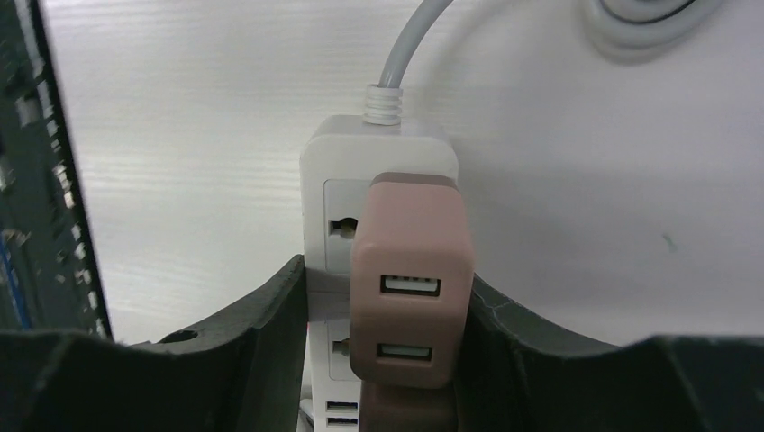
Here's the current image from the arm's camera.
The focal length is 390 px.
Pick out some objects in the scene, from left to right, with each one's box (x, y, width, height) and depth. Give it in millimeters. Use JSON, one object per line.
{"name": "green circuit board", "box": [0, 0, 112, 338], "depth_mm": 249}
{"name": "white power strip", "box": [300, 115, 159, 317], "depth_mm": 122}

